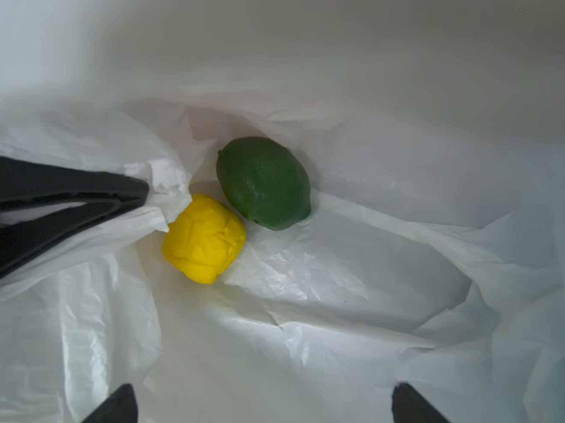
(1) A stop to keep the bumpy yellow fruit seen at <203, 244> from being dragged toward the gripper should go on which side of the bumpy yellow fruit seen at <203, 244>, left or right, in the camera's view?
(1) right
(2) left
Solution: (1)
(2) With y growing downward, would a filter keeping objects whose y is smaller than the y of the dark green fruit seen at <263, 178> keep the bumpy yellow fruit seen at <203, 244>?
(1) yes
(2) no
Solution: (2)
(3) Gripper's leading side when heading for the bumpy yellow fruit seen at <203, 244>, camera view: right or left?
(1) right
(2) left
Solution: (2)
